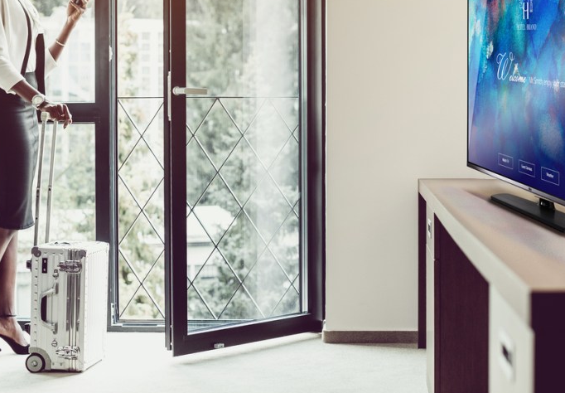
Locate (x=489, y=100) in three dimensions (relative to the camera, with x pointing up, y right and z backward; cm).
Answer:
(29, 62, -245)

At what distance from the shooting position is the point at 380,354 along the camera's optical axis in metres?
3.14

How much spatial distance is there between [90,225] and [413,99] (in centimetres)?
149

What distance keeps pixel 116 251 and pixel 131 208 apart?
216 mm

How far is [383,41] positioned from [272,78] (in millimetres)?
475

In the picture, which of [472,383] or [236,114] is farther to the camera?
[236,114]

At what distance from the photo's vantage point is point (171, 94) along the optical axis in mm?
3044

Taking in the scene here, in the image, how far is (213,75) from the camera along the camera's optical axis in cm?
320

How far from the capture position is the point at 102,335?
3.07 metres

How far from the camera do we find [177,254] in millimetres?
3050

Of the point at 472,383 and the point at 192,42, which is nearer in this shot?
the point at 472,383

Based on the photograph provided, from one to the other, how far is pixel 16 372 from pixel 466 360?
157 centimetres

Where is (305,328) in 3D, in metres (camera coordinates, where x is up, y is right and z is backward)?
(-0.55, 0.09, -3.42)

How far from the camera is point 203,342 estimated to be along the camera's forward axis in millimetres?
3112

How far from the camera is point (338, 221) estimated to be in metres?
3.32

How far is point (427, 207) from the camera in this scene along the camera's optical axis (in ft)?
9.22

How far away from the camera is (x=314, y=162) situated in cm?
342

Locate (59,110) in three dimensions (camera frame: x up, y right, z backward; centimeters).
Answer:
(32, -84, -306)

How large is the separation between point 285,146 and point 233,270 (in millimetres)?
562

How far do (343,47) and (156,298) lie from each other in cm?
138

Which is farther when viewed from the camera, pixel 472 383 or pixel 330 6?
pixel 330 6
